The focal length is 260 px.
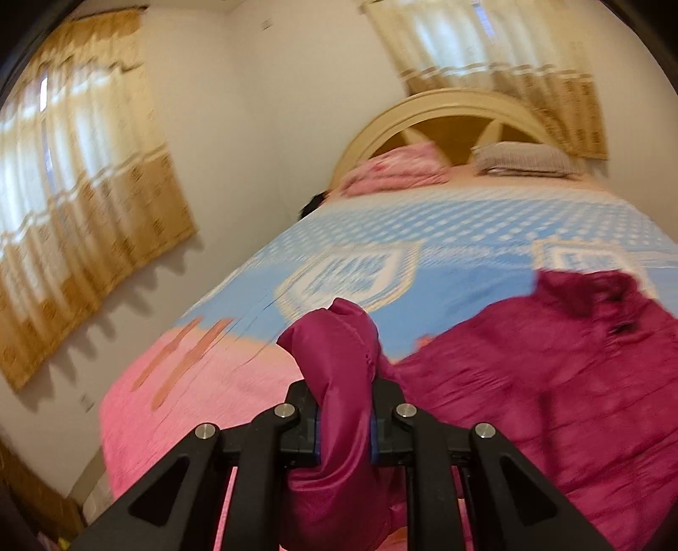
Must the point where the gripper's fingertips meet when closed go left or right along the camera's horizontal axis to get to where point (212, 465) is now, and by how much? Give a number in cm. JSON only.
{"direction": "left", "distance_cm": 3.3}

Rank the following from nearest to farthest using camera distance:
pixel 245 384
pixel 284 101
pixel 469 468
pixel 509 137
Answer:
pixel 469 468
pixel 245 384
pixel 509 137
pixel 284 101

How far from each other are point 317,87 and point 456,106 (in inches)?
37.03

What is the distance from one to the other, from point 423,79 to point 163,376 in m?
1.828

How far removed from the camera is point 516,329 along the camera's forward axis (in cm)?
26.6

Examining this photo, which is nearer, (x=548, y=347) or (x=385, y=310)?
(x=548, y=347)

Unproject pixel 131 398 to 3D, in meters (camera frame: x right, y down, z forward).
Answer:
(-0.427, 0.218, 0.372)

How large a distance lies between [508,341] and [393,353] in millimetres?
152

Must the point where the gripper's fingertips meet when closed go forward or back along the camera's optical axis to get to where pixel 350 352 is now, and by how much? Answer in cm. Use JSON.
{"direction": "back", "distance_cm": 3.6}

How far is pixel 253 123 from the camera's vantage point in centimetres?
165.4

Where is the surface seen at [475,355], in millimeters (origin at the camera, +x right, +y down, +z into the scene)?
(150, 71, 258)

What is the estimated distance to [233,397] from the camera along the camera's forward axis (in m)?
0.337

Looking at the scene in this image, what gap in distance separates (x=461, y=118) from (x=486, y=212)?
0.962 m

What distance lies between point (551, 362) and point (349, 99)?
1800mm

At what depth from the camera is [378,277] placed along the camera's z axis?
0.515 metres

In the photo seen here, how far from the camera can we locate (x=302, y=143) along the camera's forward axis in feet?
5.581

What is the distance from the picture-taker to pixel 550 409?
16.6cm

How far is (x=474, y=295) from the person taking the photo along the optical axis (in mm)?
383

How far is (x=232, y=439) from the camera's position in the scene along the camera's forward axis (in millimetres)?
63

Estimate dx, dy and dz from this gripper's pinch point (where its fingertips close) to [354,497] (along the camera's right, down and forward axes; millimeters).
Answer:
(4, 25, -72)

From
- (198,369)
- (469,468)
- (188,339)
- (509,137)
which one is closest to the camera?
(469,468)

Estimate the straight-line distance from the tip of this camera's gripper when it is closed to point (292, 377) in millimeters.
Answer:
244

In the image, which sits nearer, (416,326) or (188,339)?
(416,326)

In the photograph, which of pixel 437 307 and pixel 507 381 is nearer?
pixel 507 381

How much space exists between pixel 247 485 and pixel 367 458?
3.5 centimetres

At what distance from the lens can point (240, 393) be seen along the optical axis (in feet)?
1.122

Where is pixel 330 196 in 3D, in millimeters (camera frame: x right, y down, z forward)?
(-66, -624, 1627)
